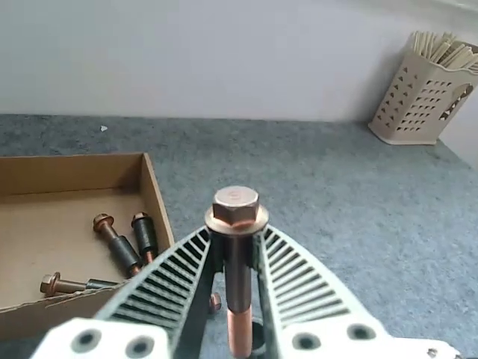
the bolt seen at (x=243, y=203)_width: 0.016 m
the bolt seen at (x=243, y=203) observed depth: 0.114 m
